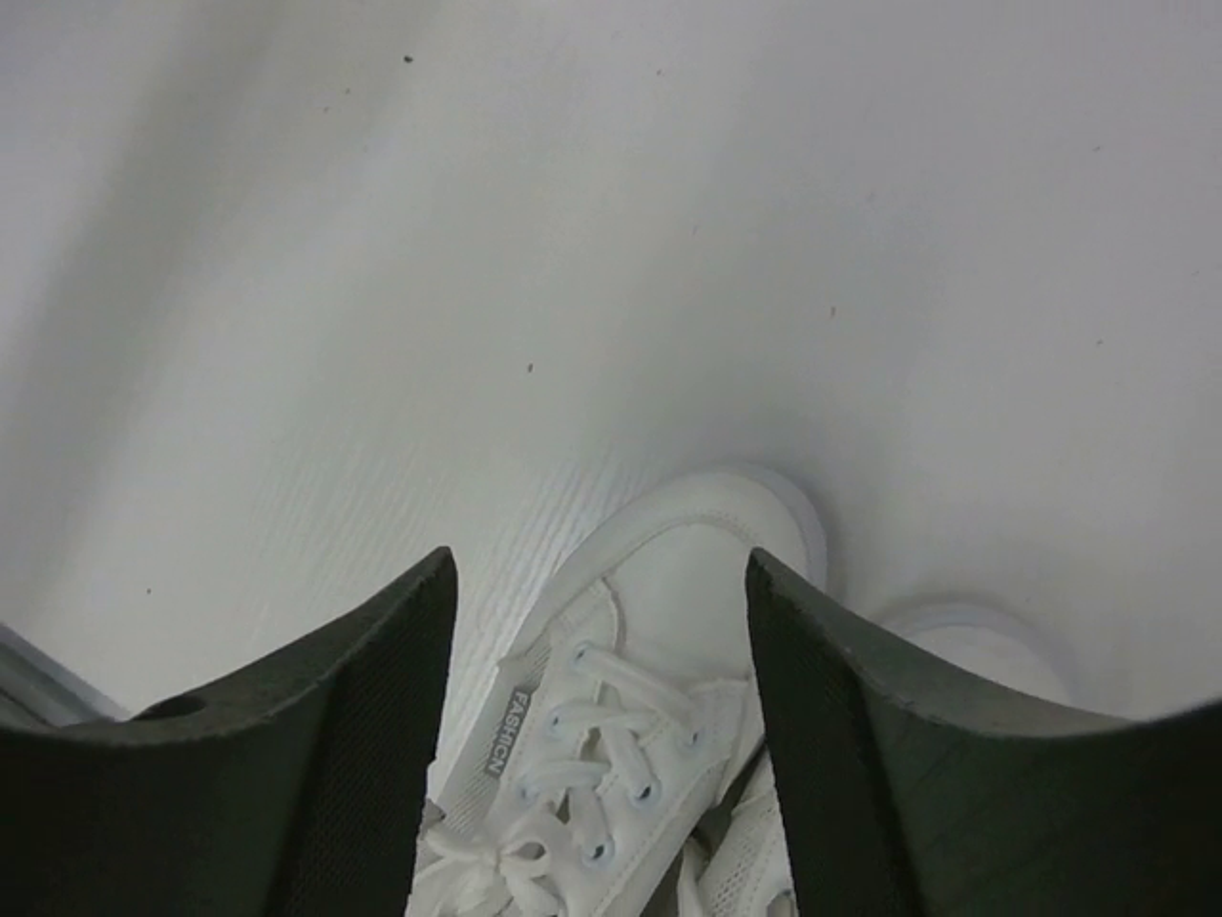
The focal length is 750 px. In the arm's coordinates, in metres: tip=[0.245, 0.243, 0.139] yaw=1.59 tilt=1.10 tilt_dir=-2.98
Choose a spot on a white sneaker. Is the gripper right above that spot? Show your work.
White sneaker: pixel (621, 721)
Going straight down, the gripper lands at: (673, 585)
Gap right in the image: about -0.013 m
Gap up in the image: about -0.038 m
Image right, in the arm's axes = (cos(yaw), sin(yaw)) = (cos(1.59), sin(1.59)) = (-0.019, 1.000)
Image up, in the arm's axes = (-sin(yaw), cos(yaw)) = (-1.000, -0.019)
Move = gap right * image right + gap up * image up = -0.013 * (-0.019, 1.000) + (-0.038) * (-1.000, -0.019) = (0.038, -0.012) m
New position = tip + move = (0.245, 0.243) + (0.038, -0.012) = (0.283, 0.231) m
Length of the move = sqrt(0.038^2 + (-0.012)^2) = 0.040 m
Lined up (within 0.02 m)? 0.040 >= 0.02, so no
